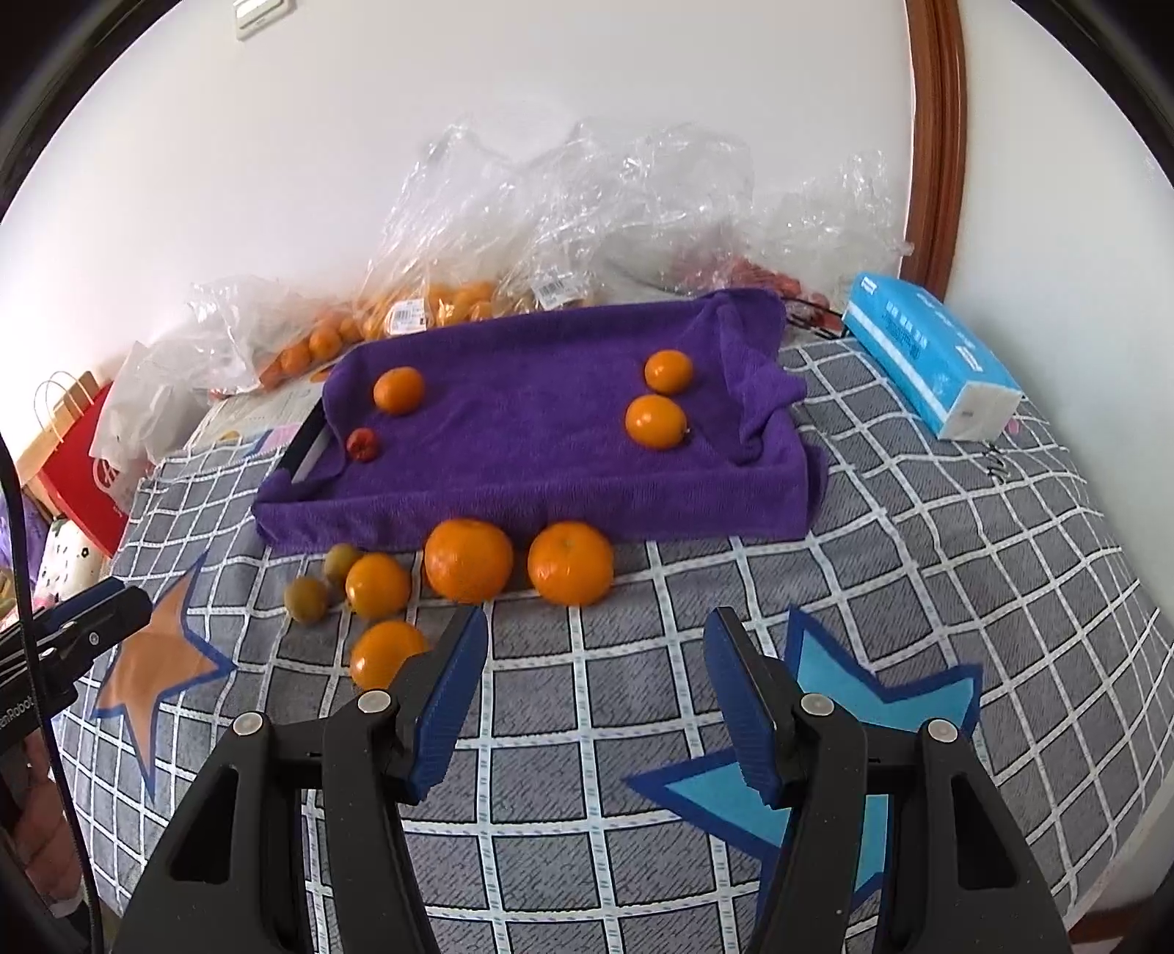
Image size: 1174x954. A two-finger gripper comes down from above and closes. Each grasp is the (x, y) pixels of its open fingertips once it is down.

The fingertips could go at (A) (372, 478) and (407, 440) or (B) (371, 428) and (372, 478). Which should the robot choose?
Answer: B

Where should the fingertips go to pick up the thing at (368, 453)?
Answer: [[346, 470], [380, 433]]

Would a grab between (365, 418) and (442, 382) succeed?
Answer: Yes

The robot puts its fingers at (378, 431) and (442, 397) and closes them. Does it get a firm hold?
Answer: No

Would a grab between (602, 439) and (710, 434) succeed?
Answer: Yes

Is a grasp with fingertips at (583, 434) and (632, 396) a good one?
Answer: No

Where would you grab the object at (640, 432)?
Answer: [[619, 418], [696, 446]]

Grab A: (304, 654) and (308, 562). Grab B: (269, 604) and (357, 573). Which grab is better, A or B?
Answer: A

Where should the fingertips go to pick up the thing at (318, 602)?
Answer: [[278, 619], [343, 591]]

